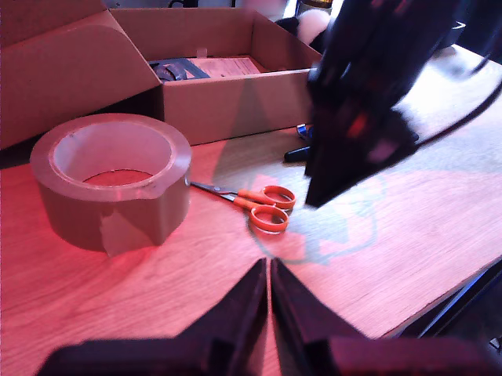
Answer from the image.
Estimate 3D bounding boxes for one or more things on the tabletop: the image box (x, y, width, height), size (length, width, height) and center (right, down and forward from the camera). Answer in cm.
- brown packing tape roll: [31, 114, 160, 141]; [10.1, 10.0, 4.9]; [-9.8, -0.5, 26.9] cm

